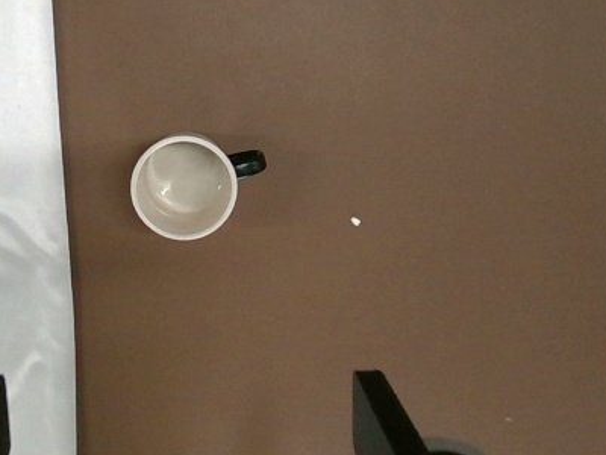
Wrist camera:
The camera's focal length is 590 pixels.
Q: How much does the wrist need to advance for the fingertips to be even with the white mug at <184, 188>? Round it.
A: About 44 cm
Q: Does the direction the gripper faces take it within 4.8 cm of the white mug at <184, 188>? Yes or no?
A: Yes
